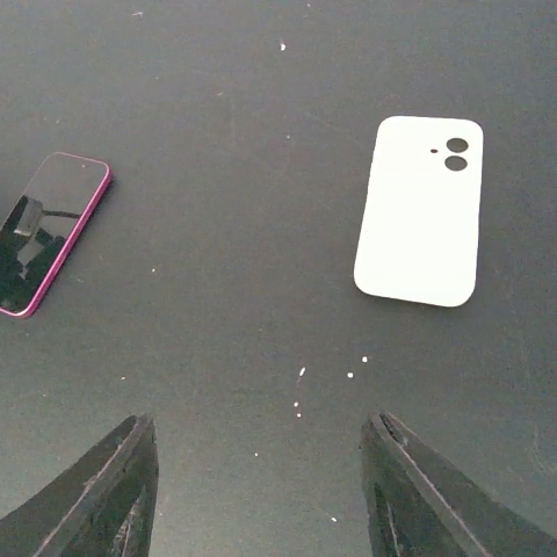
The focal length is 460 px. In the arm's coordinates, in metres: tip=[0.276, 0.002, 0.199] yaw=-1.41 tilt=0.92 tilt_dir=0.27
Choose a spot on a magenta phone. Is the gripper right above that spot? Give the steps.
Magenta phone: pixel (14, 273)
Spot straight below the gripper: (304, 481)
Gap right in the picture: about -0.226 m
Gap up in the picture: about 0.154 m
Picture right, in the arm's axes = (cos(yaw), sin(yaw)) = (cos(-1.41), sin(-1.41)) = (0.160, -0.987)
Picture up, in the arm's axes = (-sin(yaw), cos(yaw)) = (0.987, 0.160)
Move = gap right * picture right + gap up * picture up = -0.226 * (0.160, -0.987) + 0.154 * (0.987, 0.160) = (0.116, 0.248) m
New position = tip + move = (0.276, 0.002) + (0.116, 0.248) = (0.392, 0.250) m
Distance to move = sqrt(0.116^2 + 0.248^2) = 0.274 m
Lined up (within 0.02 m)? 0.274 >= 0.02, so no
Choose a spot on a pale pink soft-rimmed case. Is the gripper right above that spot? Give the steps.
Pale pink soft-rimmed case: pixel (50, 275)
Spot straight below the gripper: (304, 481)
Gap right in the picture: about -0.192 m
Gap up in the picture: about 0.149 m
Picture right, in the arm's axes = (cos(yaw), sin(yaw)) = (cos(-1.41), sin(-1.41)) = (0.160, -0.987)
Picture up, in the arm's axes = (-sin(yaw), cos(yaw)) = (0.987, 0.160)
Move = gap right * picture right + gap up * picture up = -0.192 * (0.160, -0.987) + 0.149 * (0.987, 0.160) = (0.116, 0.213) m
New position = tip + move = (0.276, 0.002) + (0.116, 0.213) = (0.392, 0.215) m
Distance to move = sqrt(0.116^2 + 0.213^2) = 0.243 m
Lined up (within 0.02 m)? 0.243 >= 0.02, so no
